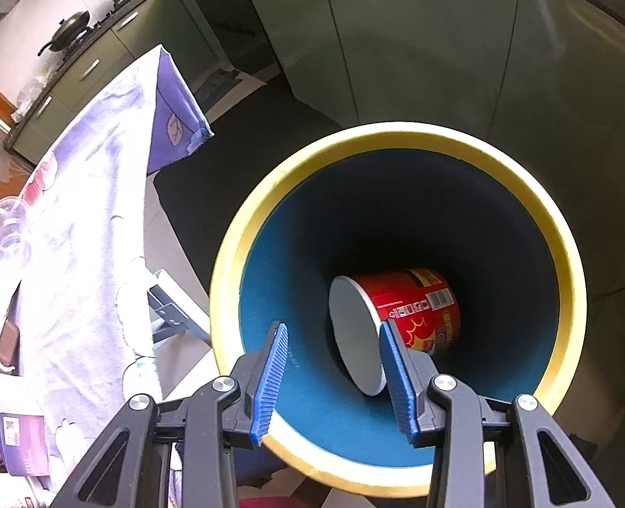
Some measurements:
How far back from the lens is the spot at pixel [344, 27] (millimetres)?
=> Somewhere near 482 millimetres.
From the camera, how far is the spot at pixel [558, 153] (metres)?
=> Its depth is about 0.294 metres.
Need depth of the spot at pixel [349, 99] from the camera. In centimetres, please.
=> Maybe 75.2 centimetres.
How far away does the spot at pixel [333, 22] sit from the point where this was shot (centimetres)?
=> I'd say 49.4 centimetres.
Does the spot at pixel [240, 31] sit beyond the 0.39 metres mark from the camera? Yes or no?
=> yes
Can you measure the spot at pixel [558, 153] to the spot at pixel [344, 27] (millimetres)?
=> Around 497 millimetres.
